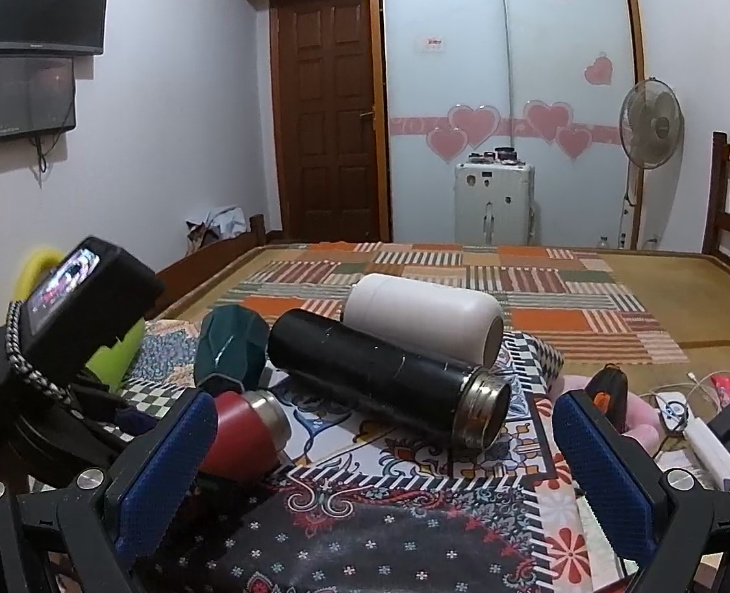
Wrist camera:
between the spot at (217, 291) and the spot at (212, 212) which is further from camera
the spot at (212, 212)
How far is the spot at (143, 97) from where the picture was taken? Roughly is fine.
1.5 m
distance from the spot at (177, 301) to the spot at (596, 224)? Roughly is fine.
2.1 m
